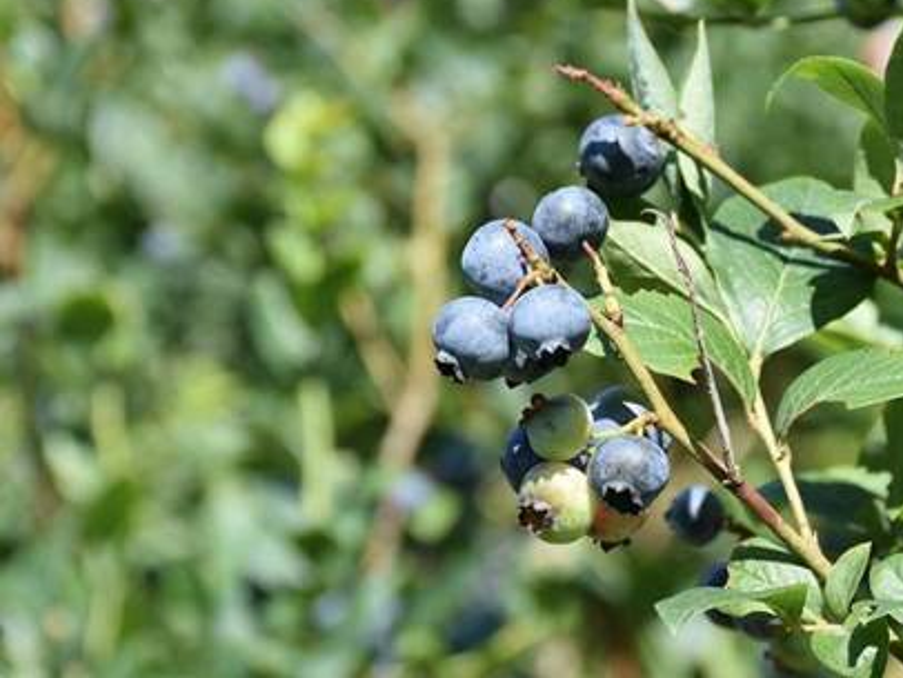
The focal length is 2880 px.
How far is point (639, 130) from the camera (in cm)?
50.9
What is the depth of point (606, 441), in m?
0.475
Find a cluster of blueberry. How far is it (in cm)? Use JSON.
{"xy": [539, 339], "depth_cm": 46.0}
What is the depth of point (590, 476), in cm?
47.5
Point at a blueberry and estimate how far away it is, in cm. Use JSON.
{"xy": [499, 261], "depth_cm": 47.9}
